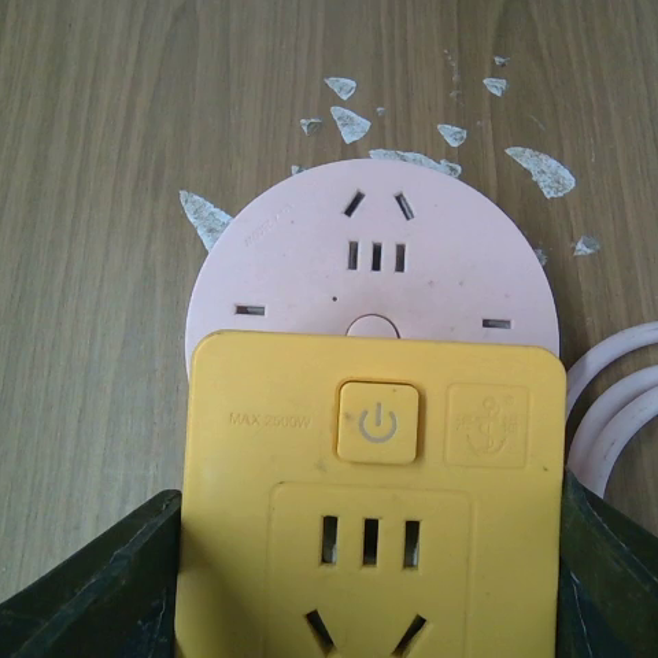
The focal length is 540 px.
**Would the yellow adapter at (374, 480) need a longer hook than the round pink socket at (374, 240) to pull it in to the camera?
[1] yes [2] no**
2

**Rebuilding this photo as paper cutout layers, should the yellow adapter at (374, 480) be placed in front of the round pink socket at (374, 240)?
[1] yes [2] no**
1

**Scanning the photo bottom row first and moving up, which gets encountered later, the yellow adapter at (374, 480) or the round pink socket at (374, 240)?
[1] the round pink socket [2] the yellow adapter**
1

